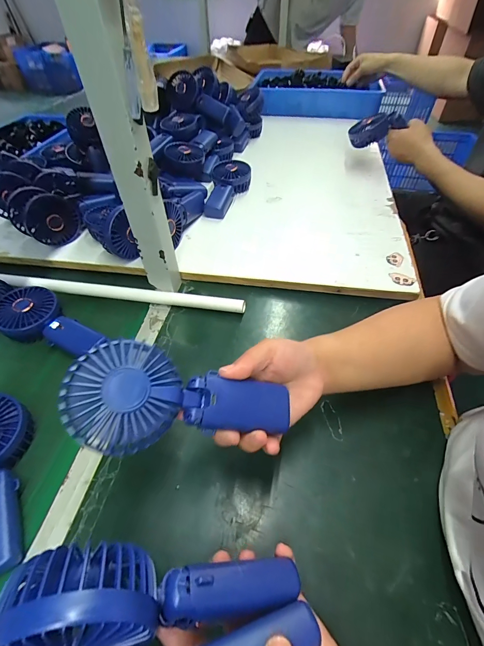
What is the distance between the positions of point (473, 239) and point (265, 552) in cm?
81.2

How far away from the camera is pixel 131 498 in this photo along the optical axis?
1.055 feet

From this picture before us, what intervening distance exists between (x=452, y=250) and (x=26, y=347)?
93.1cm

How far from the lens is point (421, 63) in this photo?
0.89 metres

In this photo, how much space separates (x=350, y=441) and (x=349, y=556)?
11.2 cm

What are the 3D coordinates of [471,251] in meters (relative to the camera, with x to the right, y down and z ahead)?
(0.552, -0.172, 0.739)

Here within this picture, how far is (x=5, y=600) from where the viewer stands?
162 millimetres

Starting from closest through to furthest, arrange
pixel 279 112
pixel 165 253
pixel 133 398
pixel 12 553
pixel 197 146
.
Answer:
pixel 133 398 < pixel 12 553 < pixel 165 253 < pixel 197 146 < pixel 279 112

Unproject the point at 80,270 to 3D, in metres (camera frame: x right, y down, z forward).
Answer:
(-0.291, -0.095, 0.555)

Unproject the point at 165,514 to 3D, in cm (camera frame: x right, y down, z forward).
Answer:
(-7.9, 19.6, 31.6)

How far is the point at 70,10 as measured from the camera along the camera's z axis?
25.2cm

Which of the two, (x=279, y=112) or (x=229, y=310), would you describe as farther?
(x=279, y=112)

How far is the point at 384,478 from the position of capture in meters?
0.34

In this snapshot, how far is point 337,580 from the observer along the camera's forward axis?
0.925ft

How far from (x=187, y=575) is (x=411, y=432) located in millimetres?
297

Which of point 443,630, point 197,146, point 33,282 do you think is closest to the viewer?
point 443,630

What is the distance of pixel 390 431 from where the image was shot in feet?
1.23

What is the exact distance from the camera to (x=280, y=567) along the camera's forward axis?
22.4 centimetres

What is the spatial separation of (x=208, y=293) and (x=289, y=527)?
0.34 m

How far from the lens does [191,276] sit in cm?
52.5

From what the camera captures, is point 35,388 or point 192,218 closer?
point 35,388

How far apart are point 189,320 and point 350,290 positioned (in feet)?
0.86

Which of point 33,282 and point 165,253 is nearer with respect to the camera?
point 165,253
